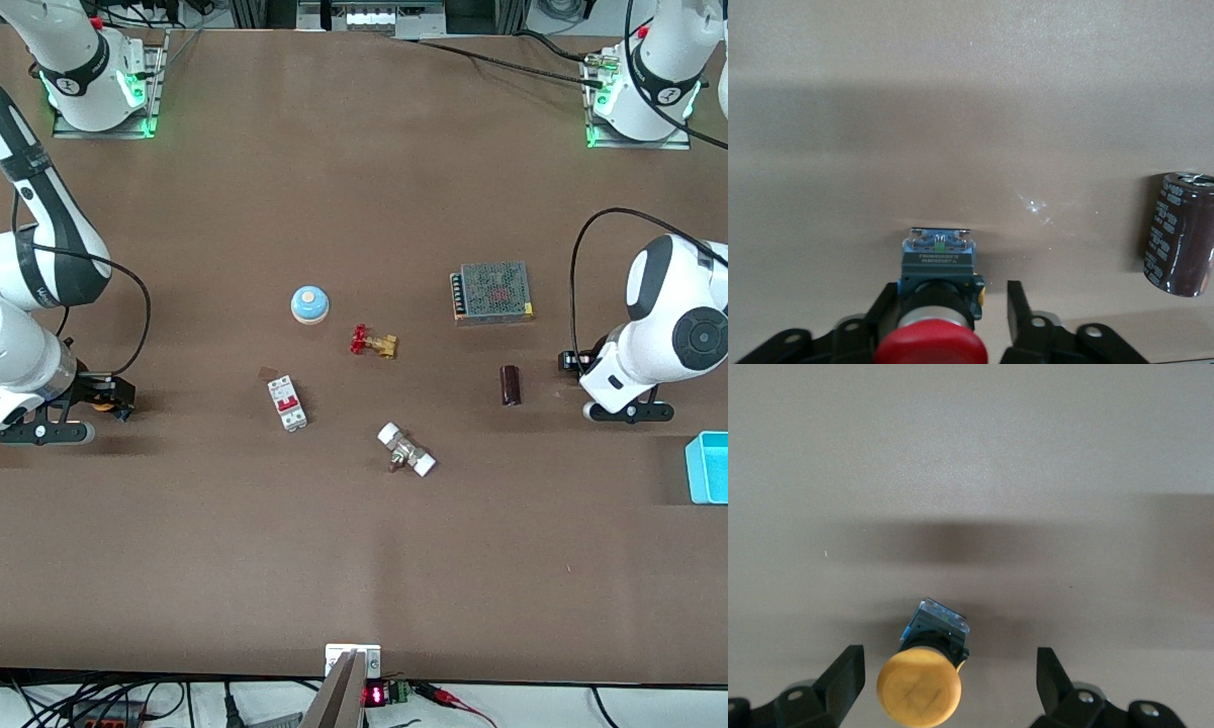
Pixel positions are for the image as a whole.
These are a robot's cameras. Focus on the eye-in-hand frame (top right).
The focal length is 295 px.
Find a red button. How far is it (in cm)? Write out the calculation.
Position in the image: (931, 342)
Opposite edges: (882, 340), (981, 340)
Size in the image = 981 - 882 = 99 px
Real size ≈ 3.2 cm
Depth = focal length · real size / size in the image = 295 · 3.2 / 99 = 9.5 cm
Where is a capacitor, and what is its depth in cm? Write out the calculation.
Position in the image: (1180, 231)
Opposite edges: (1172, 294), (1196, 173)
Size in the image = √((1196 - 1172)² + (294 - 173)²) = 123 px
Real size ≈ 6.5 cm
Depth = focal length · real size / size in the image = 295 · 6.5 / 123 = 15.6 cm
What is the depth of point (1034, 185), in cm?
15.6
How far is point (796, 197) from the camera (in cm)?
15.0
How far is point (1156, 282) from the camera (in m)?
0.159
